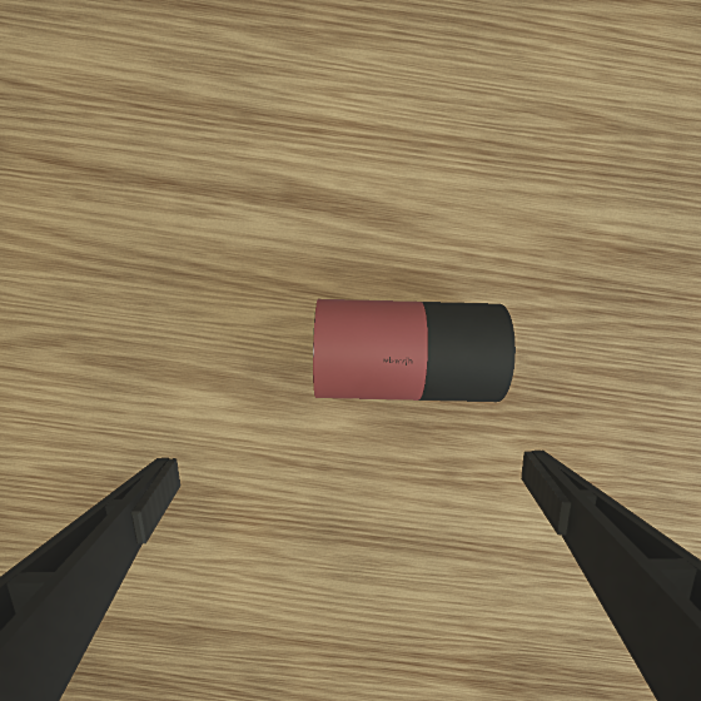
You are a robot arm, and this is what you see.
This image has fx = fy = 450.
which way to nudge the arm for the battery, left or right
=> right
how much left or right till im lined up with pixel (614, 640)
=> 10.8 cm to the right
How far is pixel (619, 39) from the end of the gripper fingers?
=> 17.0 cm
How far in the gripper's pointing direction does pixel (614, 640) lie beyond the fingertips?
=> 3.1 cm
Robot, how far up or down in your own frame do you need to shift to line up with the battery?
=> 2.8 cm up
